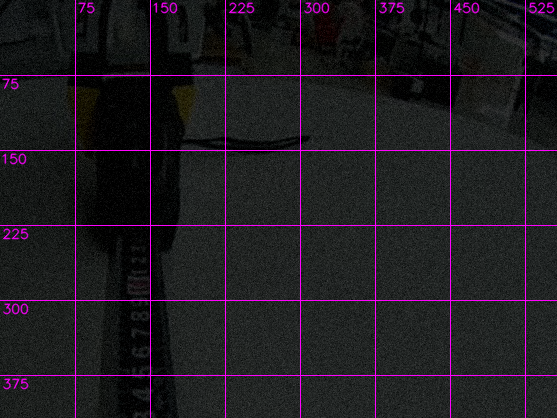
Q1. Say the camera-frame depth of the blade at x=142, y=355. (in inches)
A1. About 5.7 in.

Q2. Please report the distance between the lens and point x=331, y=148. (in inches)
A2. About 16.7 in.

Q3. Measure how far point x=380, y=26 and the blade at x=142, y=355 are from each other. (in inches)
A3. About 215.5 in.

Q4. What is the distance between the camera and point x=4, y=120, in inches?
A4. About 14.2 in.

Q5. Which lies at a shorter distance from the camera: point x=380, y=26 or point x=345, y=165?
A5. Point x=345, y=165.

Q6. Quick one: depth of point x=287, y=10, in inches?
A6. About 202.5 in.

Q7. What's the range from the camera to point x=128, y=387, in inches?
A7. About 5.1 in.

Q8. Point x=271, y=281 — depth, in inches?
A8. About 8.9 in.

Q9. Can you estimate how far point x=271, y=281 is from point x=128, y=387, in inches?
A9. About 4.3 in.

